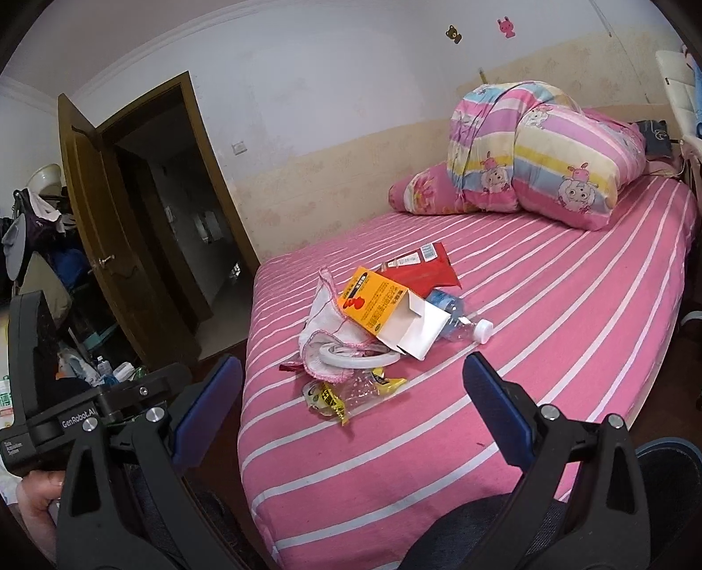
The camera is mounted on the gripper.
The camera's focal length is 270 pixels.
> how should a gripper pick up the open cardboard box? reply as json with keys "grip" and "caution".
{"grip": "pinch it lightly across two opposite sides", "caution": "it's thin card, so don't squeeze hard or catch the open flaps"}
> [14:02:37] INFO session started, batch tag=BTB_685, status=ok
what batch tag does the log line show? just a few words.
the tag is BTB_685
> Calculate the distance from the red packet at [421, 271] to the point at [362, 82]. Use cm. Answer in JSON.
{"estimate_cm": 194.2}
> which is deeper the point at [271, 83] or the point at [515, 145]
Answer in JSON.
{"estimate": "point at [271, 83]"}
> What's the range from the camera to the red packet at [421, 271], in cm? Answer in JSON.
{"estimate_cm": 41.4}
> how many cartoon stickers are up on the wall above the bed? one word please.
two
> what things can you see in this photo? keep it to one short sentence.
a bed with a striped sheet, folded bedding, a small pile of packaging and bottles, an open door and some gripper parts.
